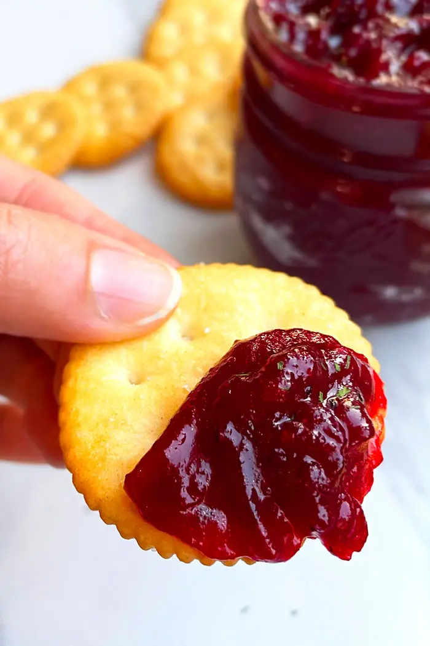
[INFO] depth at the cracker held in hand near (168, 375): 149 millimetres
